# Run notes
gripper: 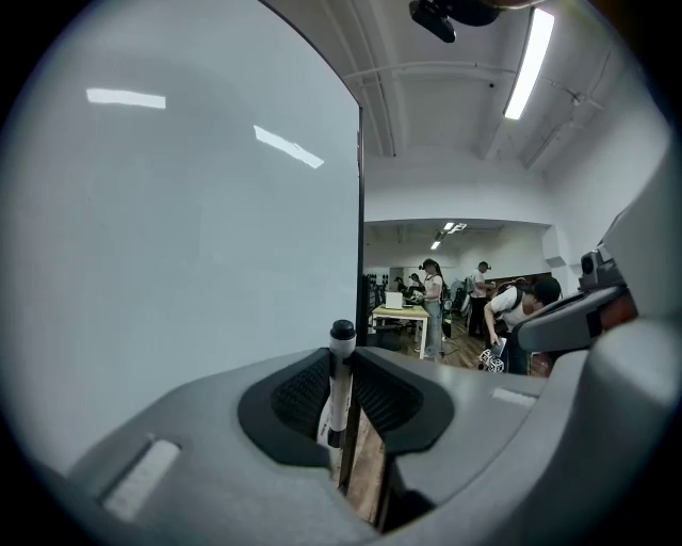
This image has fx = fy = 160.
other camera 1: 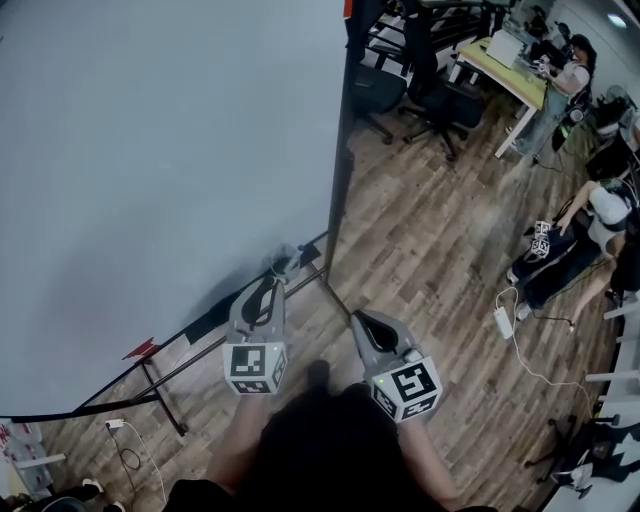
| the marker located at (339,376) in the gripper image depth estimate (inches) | 4 |
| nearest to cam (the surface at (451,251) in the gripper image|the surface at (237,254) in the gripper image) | surface at (237,254) in the gripper image |
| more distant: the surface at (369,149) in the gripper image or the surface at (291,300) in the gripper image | surface at (369,149) in the gripper image |
